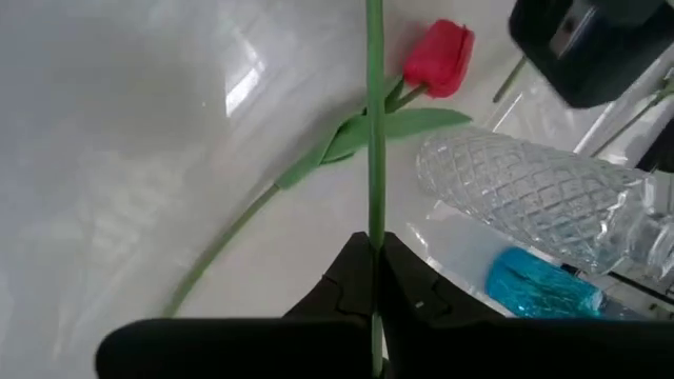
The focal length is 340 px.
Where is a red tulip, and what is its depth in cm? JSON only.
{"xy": [442, 57], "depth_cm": 17.8}
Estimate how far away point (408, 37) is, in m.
0.193
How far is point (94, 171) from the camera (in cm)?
13.5
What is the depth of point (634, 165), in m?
0.496
